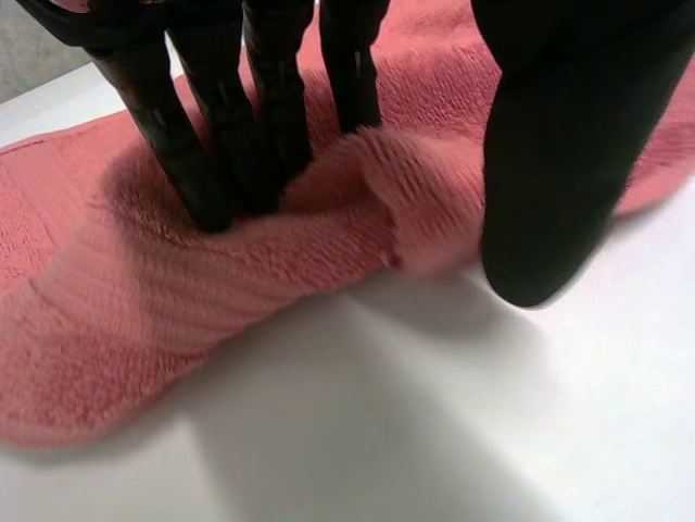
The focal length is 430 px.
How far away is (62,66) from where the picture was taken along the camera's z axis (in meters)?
0.56

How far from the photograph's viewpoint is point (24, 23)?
0.52m

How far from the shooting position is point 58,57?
0.56 meters
